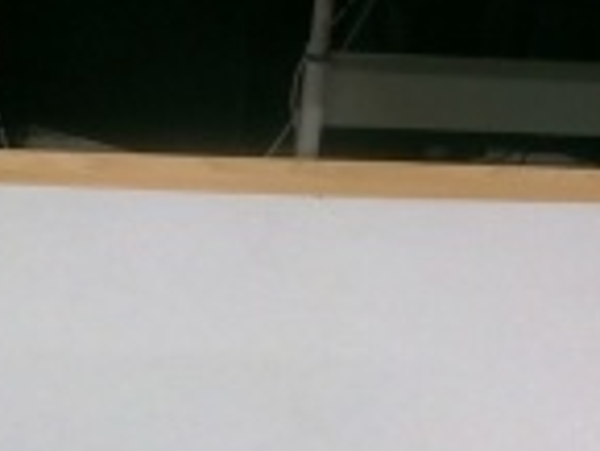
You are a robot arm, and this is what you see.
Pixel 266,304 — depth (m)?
About 0.37 meters.
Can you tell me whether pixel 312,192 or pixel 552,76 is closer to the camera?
Pixel 312,192.
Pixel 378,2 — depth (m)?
About 2.20 meters.
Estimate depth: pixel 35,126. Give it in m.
About 2.16 meters.
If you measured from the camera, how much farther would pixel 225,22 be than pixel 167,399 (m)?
About 1.75 meters.
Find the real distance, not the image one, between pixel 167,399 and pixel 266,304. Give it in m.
About 0.08 meters.
